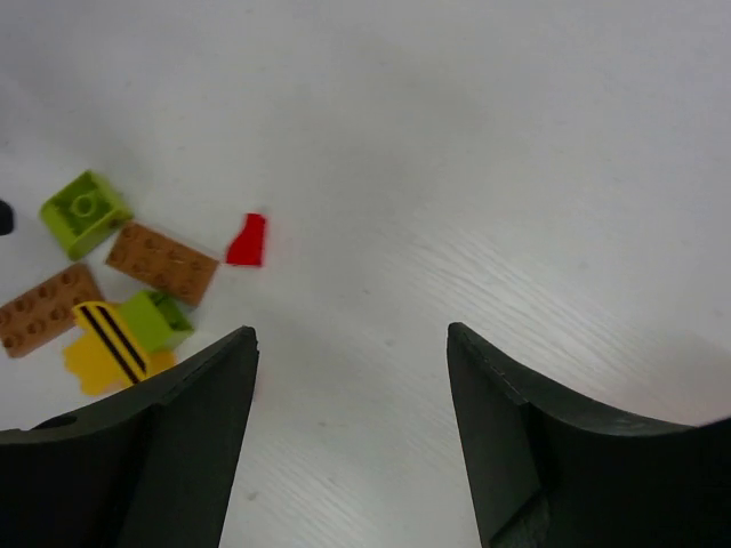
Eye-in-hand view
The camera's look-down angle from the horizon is 84°.
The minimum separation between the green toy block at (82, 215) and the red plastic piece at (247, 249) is 63 mm.
